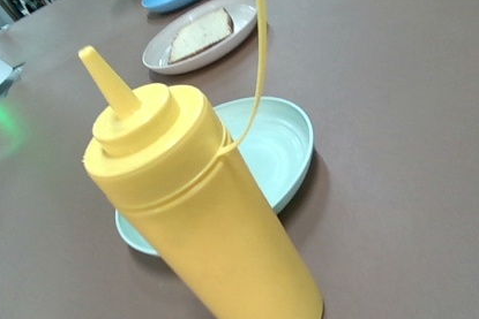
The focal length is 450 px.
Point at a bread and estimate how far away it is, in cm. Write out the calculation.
Position in the image: (208, 29)
Edge pixels: (170, 51), (230, 18)
Span in the image = sqrt((230 - 170)^2 + (51 - 18)^2) = 68 px
Actual span ≈ 10.3 cm
Distance from the camera = focal length * actual span / span in the image = 450 * 10.3 / 68 = 68.2 cm
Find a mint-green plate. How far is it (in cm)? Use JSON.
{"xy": [277, 144], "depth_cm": 41.7}
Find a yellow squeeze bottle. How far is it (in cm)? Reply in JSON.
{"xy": [162, 156], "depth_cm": 17.5}
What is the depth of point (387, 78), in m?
0.432
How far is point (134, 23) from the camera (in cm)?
92.9
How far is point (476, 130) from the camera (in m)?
0.339
